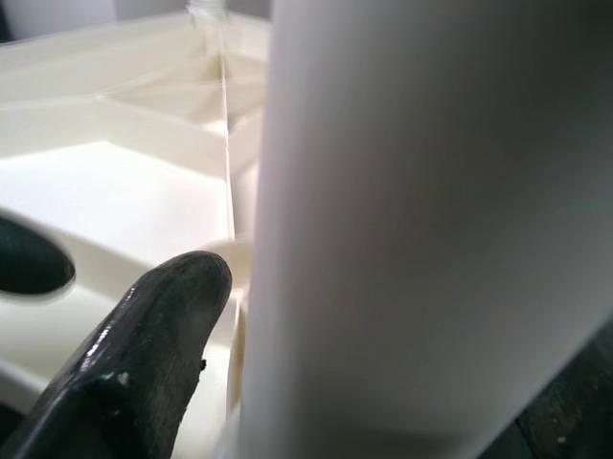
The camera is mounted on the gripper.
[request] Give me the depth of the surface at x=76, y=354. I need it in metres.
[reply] 0.056 m, roughly.
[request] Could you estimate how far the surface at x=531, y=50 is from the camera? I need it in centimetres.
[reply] Somewhere near 5.2 cm.
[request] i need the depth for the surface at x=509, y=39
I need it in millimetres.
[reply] Looks like 52 mm.
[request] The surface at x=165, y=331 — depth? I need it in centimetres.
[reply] Approximately 6.3 cm.
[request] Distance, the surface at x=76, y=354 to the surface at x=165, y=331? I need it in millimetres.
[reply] About 13 mm apart.
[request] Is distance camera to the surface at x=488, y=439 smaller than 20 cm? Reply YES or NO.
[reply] YES.
